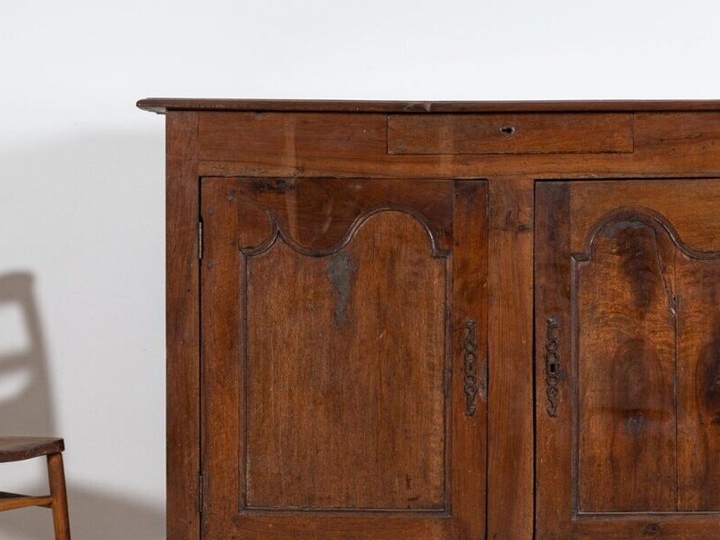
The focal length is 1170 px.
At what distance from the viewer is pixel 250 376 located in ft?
8.73

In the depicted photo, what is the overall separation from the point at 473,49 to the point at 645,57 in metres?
0.49

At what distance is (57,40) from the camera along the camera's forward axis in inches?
133

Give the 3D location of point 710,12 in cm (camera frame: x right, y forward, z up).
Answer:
(99, 330, 73)

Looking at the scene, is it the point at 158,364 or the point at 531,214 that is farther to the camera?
the point at 158,364

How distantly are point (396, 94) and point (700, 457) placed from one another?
1.35 meters

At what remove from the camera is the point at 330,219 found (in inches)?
104

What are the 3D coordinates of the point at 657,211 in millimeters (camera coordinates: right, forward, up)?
(668, 2601, 131)

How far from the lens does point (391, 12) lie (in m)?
3.34

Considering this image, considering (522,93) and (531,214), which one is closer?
(531,214)

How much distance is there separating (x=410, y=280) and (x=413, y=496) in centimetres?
49

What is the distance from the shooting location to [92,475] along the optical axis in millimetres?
3364

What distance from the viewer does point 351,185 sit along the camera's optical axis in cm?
264

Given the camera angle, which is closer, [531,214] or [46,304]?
[531,214]

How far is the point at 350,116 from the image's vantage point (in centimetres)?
264

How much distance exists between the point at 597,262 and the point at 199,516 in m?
1.07

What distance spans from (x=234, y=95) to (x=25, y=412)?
109 centimetres

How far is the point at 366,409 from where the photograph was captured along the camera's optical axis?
2640mm

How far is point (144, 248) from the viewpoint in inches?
133

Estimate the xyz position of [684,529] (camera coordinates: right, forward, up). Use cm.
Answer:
(73, 258, -58)

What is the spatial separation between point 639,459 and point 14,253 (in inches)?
73.1
